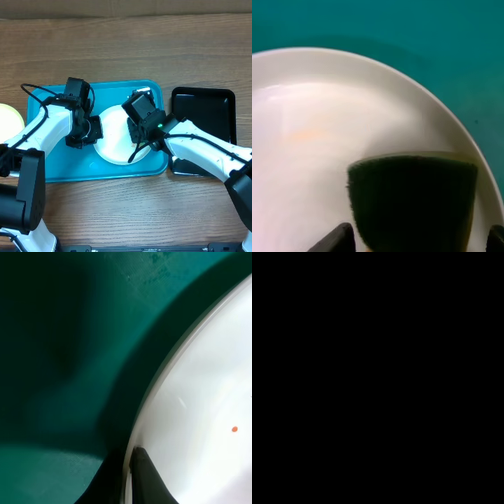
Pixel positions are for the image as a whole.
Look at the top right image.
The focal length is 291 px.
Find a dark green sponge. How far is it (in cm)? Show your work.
Location: (414, 210)
Opposite edges: (356, 224), (471, 224)
Size in the image = 471 − 356 = 115 px
Actual size ≈ 5.6 cm
Distance = focal length × actual size / size in the image = 291 × 5.6 / 115 = 14.2 cm
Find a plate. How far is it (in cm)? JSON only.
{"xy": [271, 154], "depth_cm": 15.0}
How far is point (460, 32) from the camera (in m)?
0.153
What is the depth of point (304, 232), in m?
0.145
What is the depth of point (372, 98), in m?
0.148
